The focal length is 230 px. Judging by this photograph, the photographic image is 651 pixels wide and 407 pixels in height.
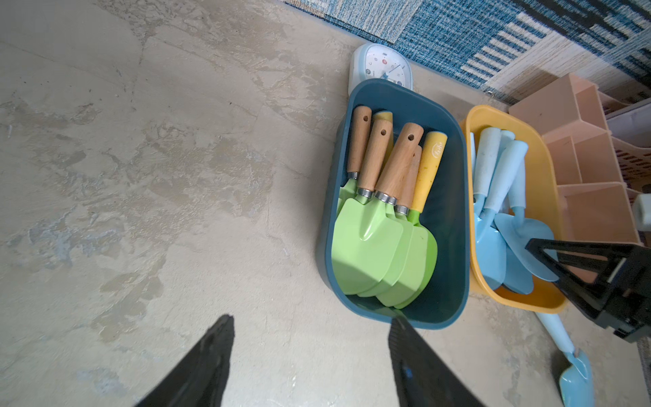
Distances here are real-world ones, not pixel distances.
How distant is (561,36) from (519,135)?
17.6 centimetres

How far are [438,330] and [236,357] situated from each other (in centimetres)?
24.0

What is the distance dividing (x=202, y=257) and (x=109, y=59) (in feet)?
0.745

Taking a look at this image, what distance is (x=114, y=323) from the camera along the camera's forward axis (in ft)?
0.647

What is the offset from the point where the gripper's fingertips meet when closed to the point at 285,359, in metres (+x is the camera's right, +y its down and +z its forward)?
(-0.031, 0.101, 0.133)

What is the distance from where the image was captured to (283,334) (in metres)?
0.234

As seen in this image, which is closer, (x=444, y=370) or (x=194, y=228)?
(x=444, y=370)

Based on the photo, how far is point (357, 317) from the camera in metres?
0.259

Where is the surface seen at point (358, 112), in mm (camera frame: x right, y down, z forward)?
(54, -101, 289)

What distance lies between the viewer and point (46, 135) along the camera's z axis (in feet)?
0.705

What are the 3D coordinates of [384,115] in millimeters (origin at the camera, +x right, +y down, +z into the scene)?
(87, -99, 292)

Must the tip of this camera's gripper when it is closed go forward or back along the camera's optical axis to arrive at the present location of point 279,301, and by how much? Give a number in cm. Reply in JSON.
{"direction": "forward", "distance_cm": 14.5}

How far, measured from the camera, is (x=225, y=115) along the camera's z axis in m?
0.272

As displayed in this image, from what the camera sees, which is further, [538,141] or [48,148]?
[538,141]

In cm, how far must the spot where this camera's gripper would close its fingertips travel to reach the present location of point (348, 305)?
11.1

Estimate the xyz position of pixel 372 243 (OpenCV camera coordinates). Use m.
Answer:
(0.063, 0.047, 0.256)

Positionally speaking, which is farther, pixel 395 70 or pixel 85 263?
pixel 395 70

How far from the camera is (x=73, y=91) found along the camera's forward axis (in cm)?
23.0

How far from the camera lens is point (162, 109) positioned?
0.252 meters

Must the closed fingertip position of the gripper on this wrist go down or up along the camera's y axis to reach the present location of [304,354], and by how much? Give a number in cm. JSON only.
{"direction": "down", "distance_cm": 10.1}

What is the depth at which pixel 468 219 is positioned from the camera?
10.18 inches

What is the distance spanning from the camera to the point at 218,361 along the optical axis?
7.9 cm

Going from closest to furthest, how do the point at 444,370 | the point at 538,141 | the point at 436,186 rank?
the point at 444,370 < the point at 436,186 < the point at 538,141

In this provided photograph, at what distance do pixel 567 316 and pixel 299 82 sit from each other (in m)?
0.530

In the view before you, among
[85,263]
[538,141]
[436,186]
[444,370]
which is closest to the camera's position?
[444,370]

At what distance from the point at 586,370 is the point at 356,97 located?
0.469 meters

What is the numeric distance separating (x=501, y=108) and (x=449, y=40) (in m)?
0.170
